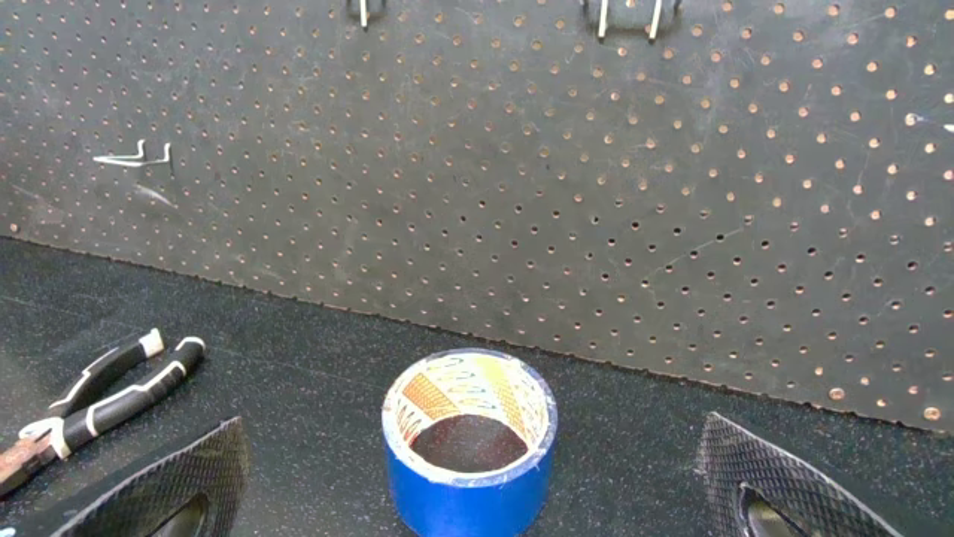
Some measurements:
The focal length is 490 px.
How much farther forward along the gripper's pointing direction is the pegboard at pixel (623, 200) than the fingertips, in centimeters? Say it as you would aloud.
Twenty-three centimetres

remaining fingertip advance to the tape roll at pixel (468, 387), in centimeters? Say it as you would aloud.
Fourteen centimetres

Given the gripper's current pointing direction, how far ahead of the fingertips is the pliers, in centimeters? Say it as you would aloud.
Thirteen centimetres

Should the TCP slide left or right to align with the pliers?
Left

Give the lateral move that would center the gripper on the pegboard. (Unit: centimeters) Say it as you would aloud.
Right by nine centimetres

